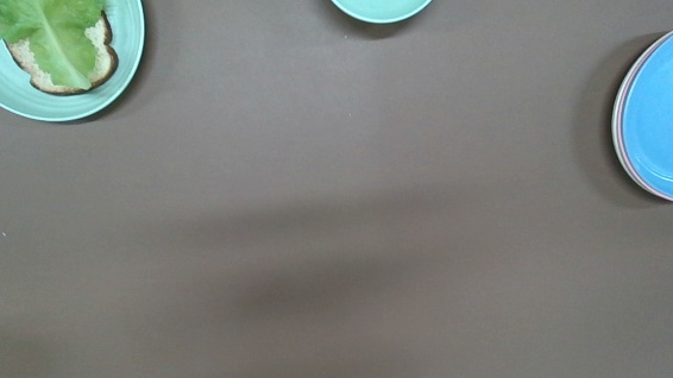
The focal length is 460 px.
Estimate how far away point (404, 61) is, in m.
0.51
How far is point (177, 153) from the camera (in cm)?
51.5
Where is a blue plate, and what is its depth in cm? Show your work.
Location: (662, 114)
Endpoints: (662, 43), (662, 195)
Size in the image = 195 - 43 = 152 px
Physical size: about 17.0 cm
Depth = focal length * physical size / size in the image = 460 * 17.0 / 152 = 51.4 cm
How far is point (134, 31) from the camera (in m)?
0.47
